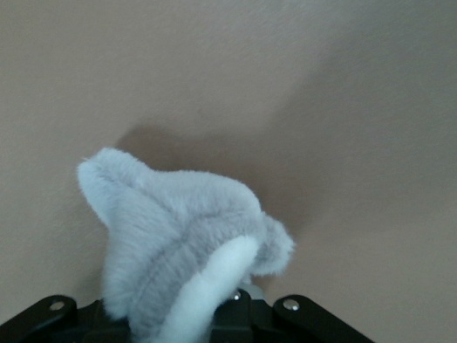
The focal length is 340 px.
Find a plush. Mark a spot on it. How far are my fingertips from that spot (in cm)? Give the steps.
Where the fingertips would meet: pixel (189, 269), depth ≈ 16.4 cm
Plush: pixel (179, 237), depth ≈ 12.0 cm
Ahead = object depth - fingertip depth = 12.0 - 16.4 = -4.4 cm
Right of the fingertips ≈ -0.1 cm
Down from the fingertips ≈ -2.7 cm
Straight-line distance = sqrt(ahead^2 + right^2 + down^2) = sqrt((-4.4)^2 + (-0.1)^2 + (-2.7)^2) = 5.2 cm
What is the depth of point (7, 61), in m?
0.164
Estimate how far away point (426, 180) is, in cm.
15.9
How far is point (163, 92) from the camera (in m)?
0.161
